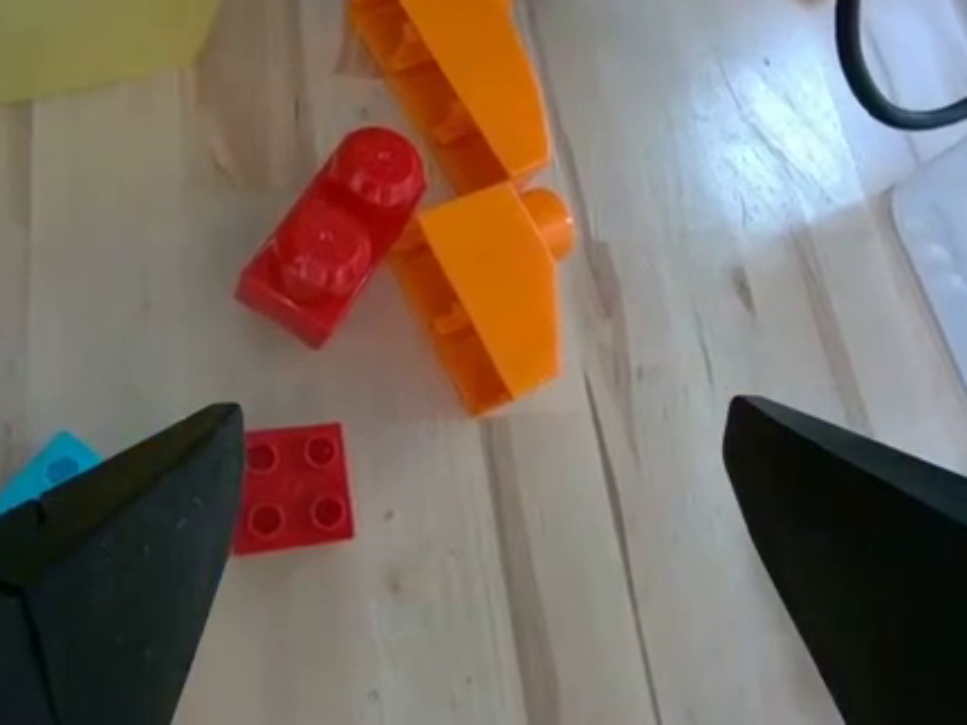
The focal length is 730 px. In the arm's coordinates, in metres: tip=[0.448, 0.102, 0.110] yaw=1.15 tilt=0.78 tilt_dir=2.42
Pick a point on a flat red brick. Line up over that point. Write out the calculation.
Flat red brick: pixel (290, 485)
Where the gripper would land: (354, 524)
Error right in the image ≈ -0.022 m
Error up in the image ≈ 0.008 m
Image right, in the arm's axes = (cos(yaw), sin(yaw)) = (cos(1.15), sin(1.15)) = (0.408, 0.913)
Image up, in the arm's axes = (-sin(yaw), cos(yaw)) = (-0.913, 0.408)
Move = error right · image right + error up · image up = -0.022 · (0.408, 0.913) + 0.008 · (-0.913, 0.408) = (-0.016, -0.017) m
Goal = tip + move = (0.448, 0.102) + (-0.016, -0.017) = (0.432, 0.085) m
Length of the move = √((-0.016)² + (-0.017)²) = 0.023 m
Lined up to begin with (within 0.02 m)? 0.023 ≥ 0.02, so no
